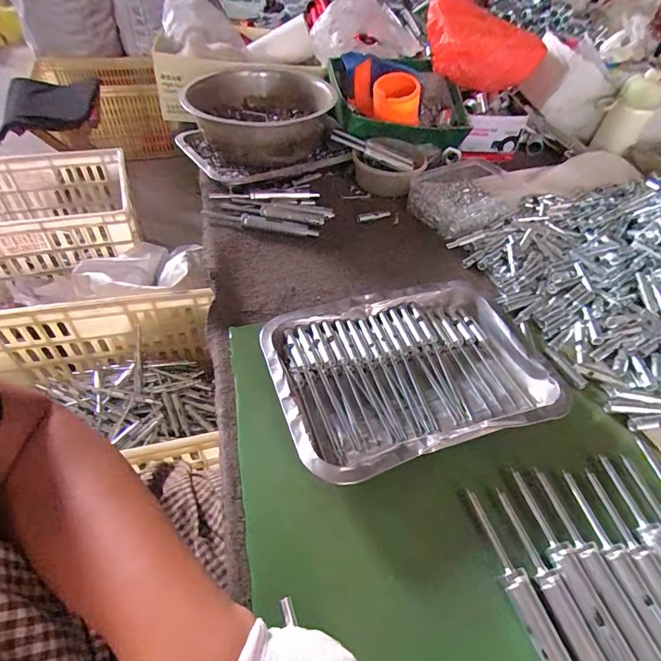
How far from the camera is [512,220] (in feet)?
1.924

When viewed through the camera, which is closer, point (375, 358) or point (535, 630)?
point (535, 630)

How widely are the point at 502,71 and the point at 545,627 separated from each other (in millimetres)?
777

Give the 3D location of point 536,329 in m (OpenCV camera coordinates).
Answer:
(0.230, -0.001, 0.458)

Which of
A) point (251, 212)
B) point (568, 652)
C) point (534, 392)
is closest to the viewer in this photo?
point (568, 652)

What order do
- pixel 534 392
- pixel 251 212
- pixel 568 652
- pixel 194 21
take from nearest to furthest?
pixel 568 652, pixel 534 392, pixel 251 212, pixel 194 21

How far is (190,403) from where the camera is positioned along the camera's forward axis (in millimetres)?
896

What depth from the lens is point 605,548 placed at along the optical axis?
0.988 feet

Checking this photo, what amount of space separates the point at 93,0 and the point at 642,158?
162.8 centimetres

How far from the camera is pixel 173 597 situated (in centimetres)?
21.7

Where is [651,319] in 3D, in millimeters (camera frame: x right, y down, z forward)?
(363, -12, 463)

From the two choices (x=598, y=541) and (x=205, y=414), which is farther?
(x=205, y=414)

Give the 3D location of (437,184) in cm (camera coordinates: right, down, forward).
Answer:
(16.5, -22.6, 63.3)

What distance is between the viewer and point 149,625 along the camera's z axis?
0.203m

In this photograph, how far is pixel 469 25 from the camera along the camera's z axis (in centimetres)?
65.2

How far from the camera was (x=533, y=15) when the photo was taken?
99.9cm

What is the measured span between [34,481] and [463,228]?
541 millimetres

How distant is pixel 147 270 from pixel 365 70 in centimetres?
65.1

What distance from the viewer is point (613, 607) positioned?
0.277m

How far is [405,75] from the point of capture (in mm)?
627

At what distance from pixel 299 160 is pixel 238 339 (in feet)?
1.093

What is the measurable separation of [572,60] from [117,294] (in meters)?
0.933

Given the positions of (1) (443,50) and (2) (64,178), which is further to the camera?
(2) (64,178)
